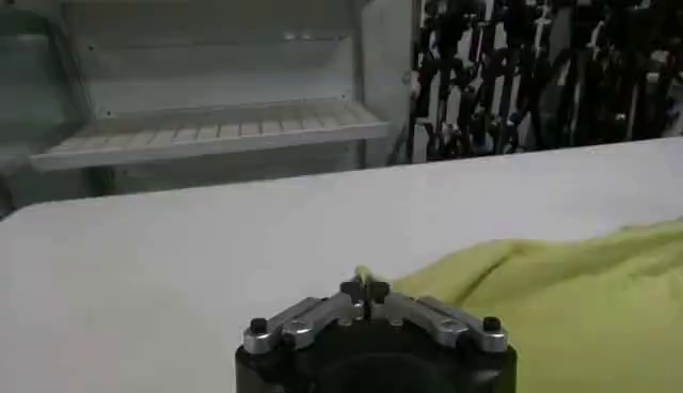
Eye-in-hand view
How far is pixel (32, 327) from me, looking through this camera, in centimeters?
Approx. 27.4 cm
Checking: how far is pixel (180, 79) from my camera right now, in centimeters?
Approx. 115.1 cm
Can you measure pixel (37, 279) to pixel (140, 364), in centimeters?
Approx. 17.2 cm
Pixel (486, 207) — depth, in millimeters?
Approx. 431 mm
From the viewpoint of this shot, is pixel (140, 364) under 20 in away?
Yes
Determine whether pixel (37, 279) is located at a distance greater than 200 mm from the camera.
Yes
